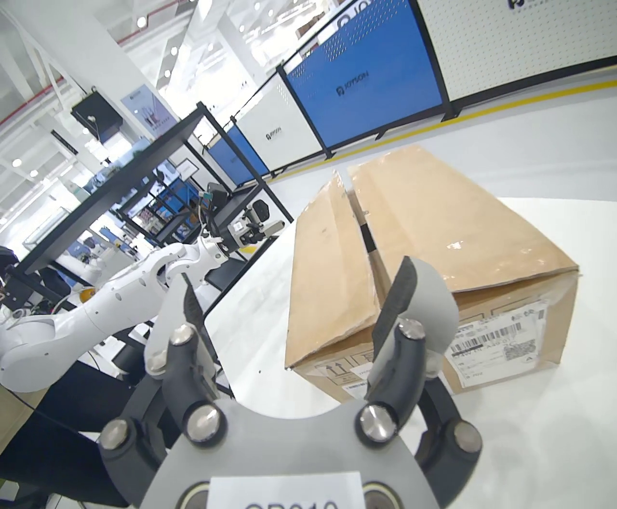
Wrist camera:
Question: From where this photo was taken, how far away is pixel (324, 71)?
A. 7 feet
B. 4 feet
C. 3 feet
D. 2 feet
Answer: A. 7 feet

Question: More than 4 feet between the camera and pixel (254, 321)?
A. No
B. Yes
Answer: A. No

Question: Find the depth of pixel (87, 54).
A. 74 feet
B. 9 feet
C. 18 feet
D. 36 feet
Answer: B. 9 feet

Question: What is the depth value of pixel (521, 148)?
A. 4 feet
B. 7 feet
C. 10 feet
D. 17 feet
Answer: A. 4 feet

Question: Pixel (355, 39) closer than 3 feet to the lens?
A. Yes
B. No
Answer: B. No

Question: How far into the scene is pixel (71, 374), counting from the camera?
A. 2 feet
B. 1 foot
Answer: A. 2 feet

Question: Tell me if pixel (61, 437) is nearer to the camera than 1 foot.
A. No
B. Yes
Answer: A. No

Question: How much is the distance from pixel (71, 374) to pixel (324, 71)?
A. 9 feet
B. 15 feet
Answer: A. 9 feet

